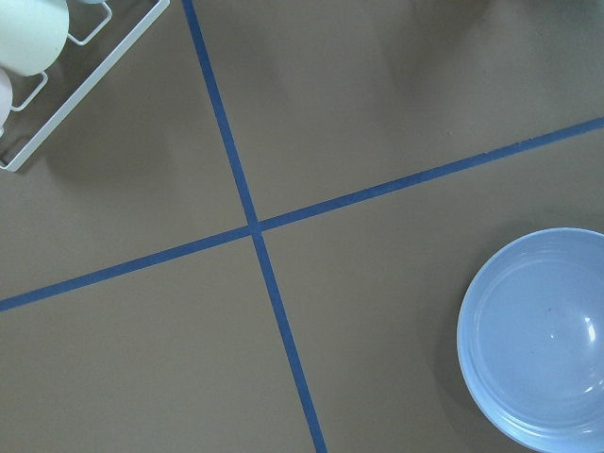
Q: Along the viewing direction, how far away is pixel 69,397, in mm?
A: Roughly 407 millimetres.
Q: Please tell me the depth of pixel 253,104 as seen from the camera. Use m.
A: I'd say 0.427 metres.
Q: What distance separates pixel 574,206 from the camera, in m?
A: 0.422 metres, roughly.
